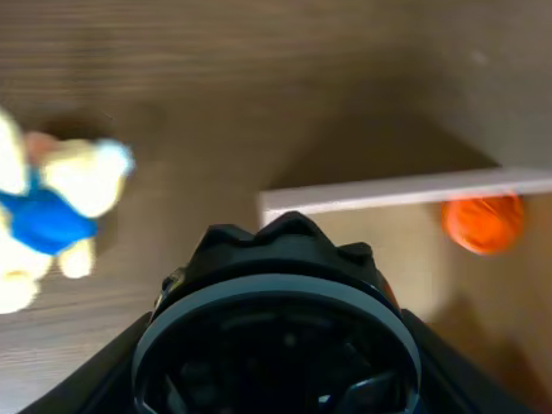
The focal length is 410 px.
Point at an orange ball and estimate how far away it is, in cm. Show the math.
Location: (484, 222)
Edges: (445, 229), (523, 222)
Span in the image = sqrt((523 - 445)**2 + (229 - 222)**2) = 78 px
Real span ~ 5.3 cm
Depth = focal length * real span / span in the image = 410 * 5.3 / 78 = 27.9 cm
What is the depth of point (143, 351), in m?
0.069
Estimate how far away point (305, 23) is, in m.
0.290
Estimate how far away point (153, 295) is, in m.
0.293
